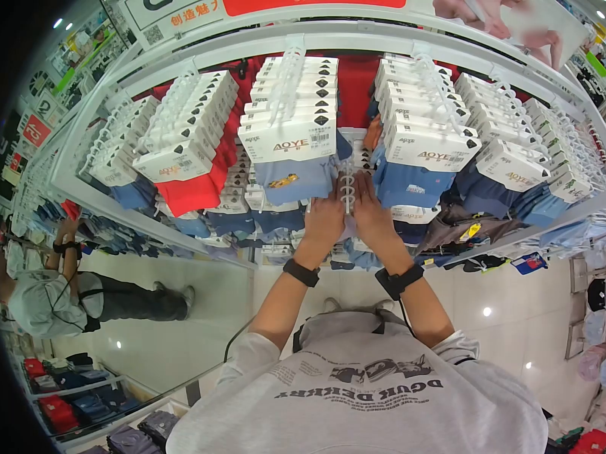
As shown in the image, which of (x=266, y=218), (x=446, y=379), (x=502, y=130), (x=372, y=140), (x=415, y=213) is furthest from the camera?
(x=266, y=218)

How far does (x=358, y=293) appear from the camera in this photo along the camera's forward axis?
1373 mm

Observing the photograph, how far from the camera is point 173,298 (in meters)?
1.367

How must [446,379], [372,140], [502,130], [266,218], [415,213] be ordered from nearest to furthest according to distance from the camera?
1. [446,379]
2. [502,130]
3. [372,140]
4. [415,213]
5. [266,218]

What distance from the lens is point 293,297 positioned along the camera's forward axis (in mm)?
394

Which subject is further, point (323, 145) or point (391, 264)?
point (391, 264)

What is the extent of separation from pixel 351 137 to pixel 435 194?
25.2cm

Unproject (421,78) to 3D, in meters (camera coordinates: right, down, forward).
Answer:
(0.172, -0.237, 0.274)

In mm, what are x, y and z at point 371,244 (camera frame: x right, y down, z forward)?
(126, 32, 416)

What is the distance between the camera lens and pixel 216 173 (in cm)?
35.1

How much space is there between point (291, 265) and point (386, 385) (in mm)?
266

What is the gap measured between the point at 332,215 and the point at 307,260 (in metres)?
0.100

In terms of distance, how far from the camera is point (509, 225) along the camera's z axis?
512mm

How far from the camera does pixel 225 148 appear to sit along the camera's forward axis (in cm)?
38.8

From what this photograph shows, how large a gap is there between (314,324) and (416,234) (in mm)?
358

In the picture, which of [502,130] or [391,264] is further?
[391,264]

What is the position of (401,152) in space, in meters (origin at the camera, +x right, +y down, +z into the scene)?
(0.122, -0.098, 0.268)

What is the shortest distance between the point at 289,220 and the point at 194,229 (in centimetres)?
30.1

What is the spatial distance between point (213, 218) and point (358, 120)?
45.0 cm

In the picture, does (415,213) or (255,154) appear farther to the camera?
(415,213)

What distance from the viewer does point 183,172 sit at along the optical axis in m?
0.320

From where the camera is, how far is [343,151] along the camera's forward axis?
428 mm

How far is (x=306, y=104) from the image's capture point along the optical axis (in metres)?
0.271
